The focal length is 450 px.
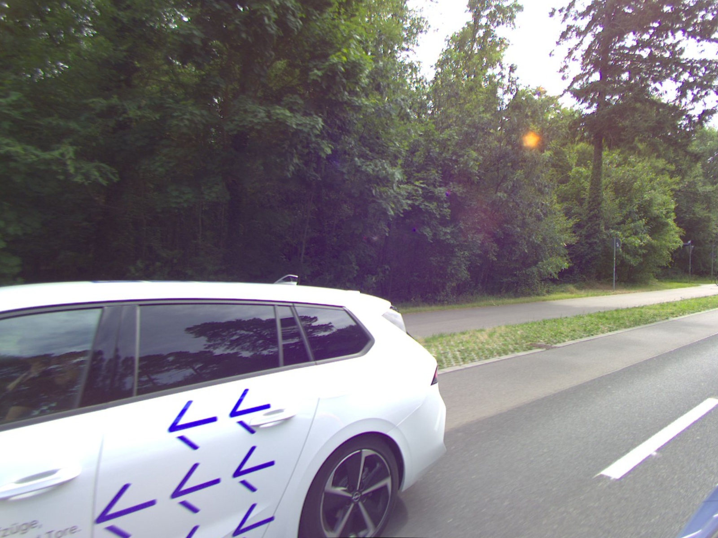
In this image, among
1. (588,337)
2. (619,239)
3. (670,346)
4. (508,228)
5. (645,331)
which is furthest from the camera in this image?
(619,239)

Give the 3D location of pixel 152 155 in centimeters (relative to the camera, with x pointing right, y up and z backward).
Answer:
(-446, 237, -978)

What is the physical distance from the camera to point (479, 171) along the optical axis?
1721cm

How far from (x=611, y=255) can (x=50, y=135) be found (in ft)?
97.3

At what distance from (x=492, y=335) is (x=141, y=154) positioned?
847 cm

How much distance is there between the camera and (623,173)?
32122mm

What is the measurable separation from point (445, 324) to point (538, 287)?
15.3 metres

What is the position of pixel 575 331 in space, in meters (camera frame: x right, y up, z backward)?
(5.04, -1.41, -10.19)

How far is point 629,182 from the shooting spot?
3226 centimetres

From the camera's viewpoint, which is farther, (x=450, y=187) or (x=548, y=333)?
(x=450, y=187)

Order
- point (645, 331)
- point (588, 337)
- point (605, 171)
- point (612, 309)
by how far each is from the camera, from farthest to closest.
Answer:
1. point (605, 171)
2. point (612, 309)
3. point (645, 331)
4. point (588, 337)

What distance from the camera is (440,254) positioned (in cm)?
1790

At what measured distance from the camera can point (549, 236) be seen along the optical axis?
2072cm

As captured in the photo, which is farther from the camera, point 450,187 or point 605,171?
point 605,171

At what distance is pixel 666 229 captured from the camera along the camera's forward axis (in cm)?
3070

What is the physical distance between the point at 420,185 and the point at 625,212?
20559 millimetres

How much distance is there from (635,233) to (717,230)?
20.3m

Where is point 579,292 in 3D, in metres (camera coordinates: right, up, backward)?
(11.07, -1.16, -21.97)

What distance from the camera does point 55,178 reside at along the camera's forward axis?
10073 mm

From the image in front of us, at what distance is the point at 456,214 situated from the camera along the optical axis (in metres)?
16.5

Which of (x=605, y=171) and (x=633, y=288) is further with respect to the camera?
(x=605, y=171)

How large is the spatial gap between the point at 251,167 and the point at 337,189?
268 centimetres

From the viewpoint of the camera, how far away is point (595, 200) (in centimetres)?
2723
